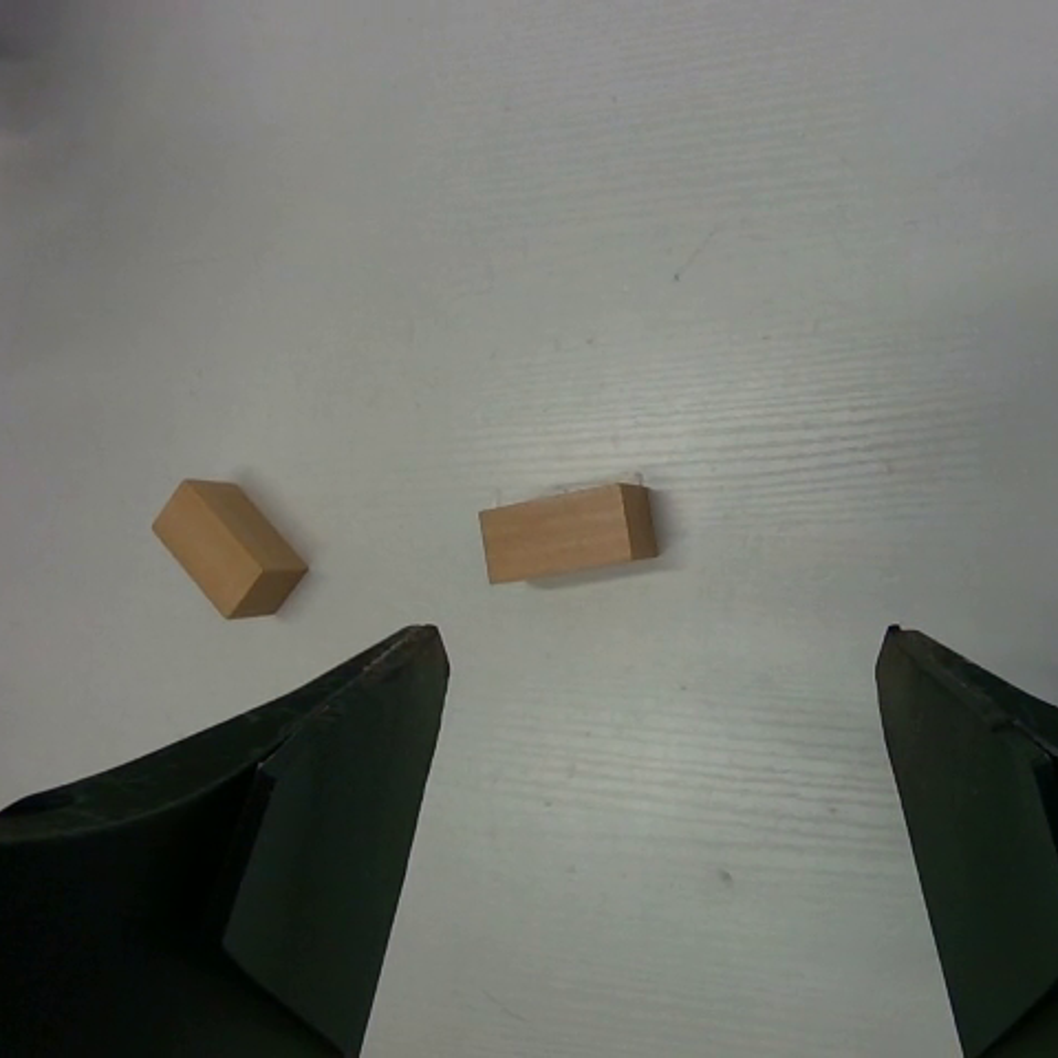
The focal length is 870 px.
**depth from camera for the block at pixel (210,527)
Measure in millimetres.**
About 312 millimetres

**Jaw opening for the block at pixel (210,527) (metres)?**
About 0.032 metres

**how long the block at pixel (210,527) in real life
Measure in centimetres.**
About 5.6 centimetres

